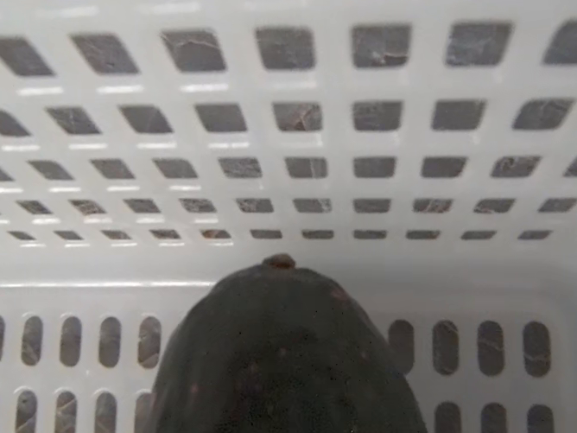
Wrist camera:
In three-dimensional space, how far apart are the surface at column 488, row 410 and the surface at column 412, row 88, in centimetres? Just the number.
8.3
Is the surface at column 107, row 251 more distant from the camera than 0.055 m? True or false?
True
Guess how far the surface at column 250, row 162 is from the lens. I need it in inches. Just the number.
3.5
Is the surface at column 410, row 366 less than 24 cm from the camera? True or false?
True
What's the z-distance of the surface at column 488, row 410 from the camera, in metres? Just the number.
0.126
